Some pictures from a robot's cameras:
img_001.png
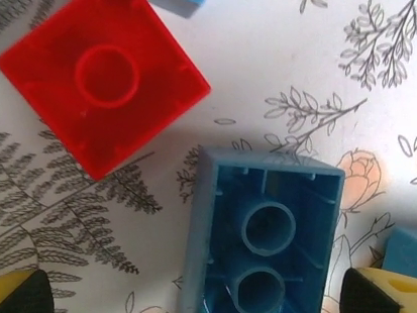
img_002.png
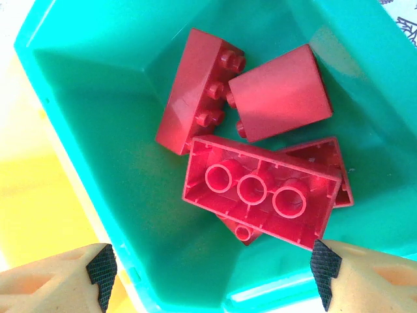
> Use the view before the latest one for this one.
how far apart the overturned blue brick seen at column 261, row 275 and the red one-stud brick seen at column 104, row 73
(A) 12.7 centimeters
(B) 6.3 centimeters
B
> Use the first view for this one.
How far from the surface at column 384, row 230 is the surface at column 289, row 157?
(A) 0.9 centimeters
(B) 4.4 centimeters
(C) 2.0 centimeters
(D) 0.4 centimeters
B
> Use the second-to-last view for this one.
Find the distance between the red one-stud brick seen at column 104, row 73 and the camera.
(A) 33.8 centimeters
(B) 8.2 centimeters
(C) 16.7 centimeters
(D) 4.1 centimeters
B
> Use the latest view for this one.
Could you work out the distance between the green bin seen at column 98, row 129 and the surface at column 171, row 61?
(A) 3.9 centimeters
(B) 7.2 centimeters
B
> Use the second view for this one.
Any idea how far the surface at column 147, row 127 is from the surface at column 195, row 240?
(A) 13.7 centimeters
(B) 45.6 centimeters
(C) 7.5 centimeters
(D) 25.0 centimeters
C
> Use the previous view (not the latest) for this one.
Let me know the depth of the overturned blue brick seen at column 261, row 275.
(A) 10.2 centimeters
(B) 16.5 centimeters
A
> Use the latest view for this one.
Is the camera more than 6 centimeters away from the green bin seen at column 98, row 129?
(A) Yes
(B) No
A
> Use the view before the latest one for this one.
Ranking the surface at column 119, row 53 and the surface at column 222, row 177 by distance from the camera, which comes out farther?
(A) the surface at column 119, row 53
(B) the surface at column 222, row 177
B
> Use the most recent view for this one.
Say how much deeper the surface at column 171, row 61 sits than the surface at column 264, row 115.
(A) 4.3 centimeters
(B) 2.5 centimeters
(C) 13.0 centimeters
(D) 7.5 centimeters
A
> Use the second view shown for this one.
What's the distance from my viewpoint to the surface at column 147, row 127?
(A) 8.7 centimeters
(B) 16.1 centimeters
B
